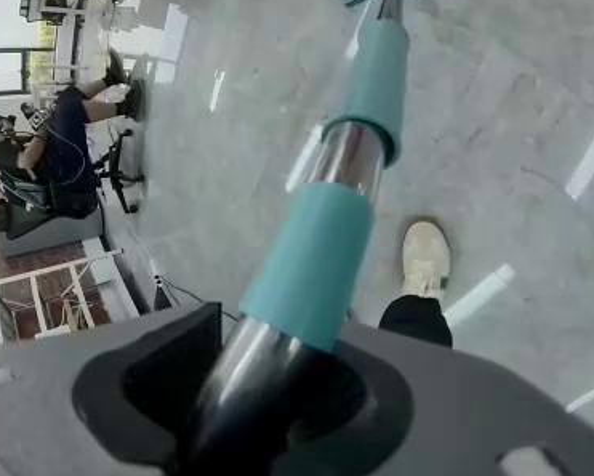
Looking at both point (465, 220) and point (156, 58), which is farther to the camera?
point (156, 58)

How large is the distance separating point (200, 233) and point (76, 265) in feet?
6.12

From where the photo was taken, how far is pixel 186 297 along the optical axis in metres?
1.40

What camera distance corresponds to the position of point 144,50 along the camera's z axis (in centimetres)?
99.3

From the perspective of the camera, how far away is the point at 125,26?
108.3 cm

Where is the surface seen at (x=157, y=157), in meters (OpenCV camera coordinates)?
(-0.796, -0.447, 1.176)

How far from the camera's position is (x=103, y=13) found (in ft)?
4.28

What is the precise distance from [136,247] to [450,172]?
85.97 inches

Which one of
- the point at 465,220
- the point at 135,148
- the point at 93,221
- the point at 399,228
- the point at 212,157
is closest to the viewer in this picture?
the point at 465,220

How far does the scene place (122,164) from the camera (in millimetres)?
1596

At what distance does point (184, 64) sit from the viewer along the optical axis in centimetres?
82.2

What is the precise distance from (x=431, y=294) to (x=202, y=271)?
1029 mm

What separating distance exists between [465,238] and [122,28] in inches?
95.83

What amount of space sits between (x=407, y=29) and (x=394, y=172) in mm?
320

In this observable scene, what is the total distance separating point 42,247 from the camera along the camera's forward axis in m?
2.02

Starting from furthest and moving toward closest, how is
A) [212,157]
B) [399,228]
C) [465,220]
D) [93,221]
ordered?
[93,221] > [212,157] > [399,228] > [465,220]

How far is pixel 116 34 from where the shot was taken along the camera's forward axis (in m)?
1.21

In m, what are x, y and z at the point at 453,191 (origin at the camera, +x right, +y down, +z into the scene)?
(0.339, -0.087, 0.484)

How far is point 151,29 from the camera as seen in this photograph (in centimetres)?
89.7

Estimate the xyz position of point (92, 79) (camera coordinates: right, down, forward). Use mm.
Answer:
(-2440, -1868, 1836)

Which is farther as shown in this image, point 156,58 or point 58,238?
point 58,238

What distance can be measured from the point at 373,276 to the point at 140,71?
1704 mm

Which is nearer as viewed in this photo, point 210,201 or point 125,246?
point 210,201
